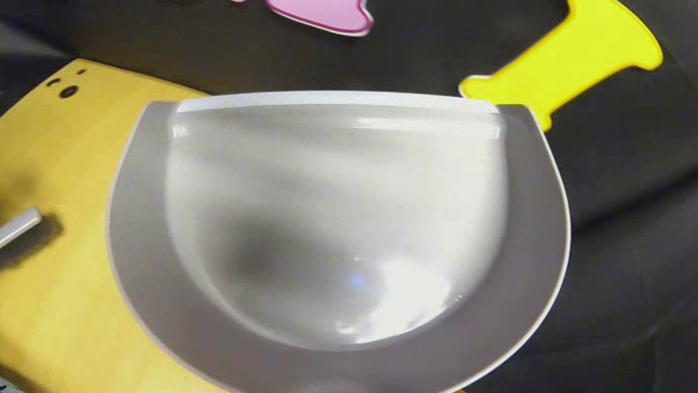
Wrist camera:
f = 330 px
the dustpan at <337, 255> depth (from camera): 152 millimeters
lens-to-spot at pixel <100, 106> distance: 550 millimeters
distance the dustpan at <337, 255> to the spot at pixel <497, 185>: 94 millimeters
